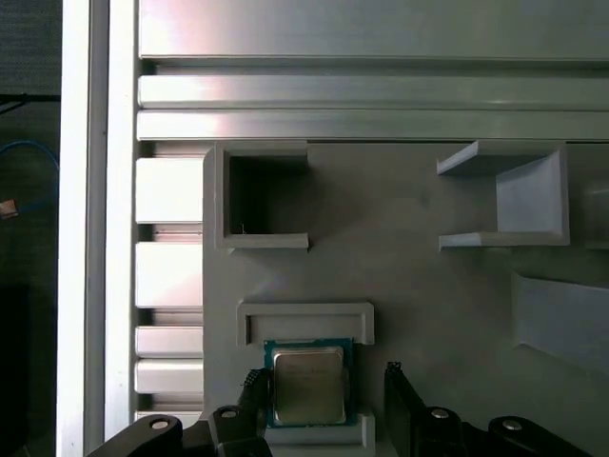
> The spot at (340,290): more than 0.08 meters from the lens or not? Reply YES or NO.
YES
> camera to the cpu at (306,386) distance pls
0.155 meters
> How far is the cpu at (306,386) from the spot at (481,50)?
0.175 meters
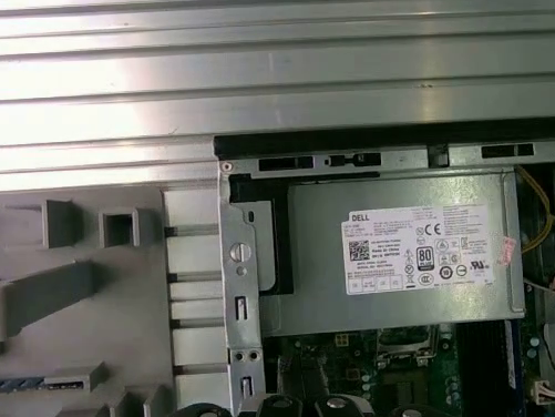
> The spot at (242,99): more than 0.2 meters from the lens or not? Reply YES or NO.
YES
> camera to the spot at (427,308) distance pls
0.226 meters
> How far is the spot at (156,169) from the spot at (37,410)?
0.227 meters
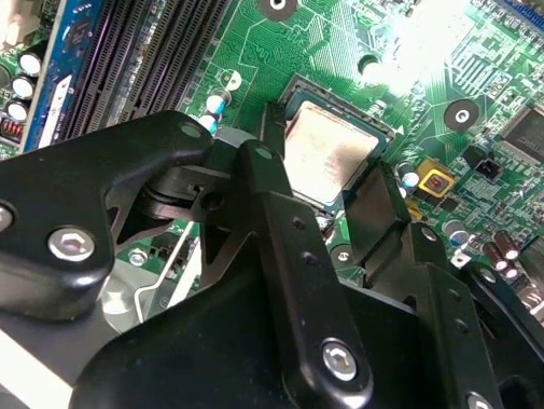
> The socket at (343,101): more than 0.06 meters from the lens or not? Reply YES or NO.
YES
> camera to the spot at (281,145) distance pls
0.126 meters
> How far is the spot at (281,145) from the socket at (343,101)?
0.033 meters
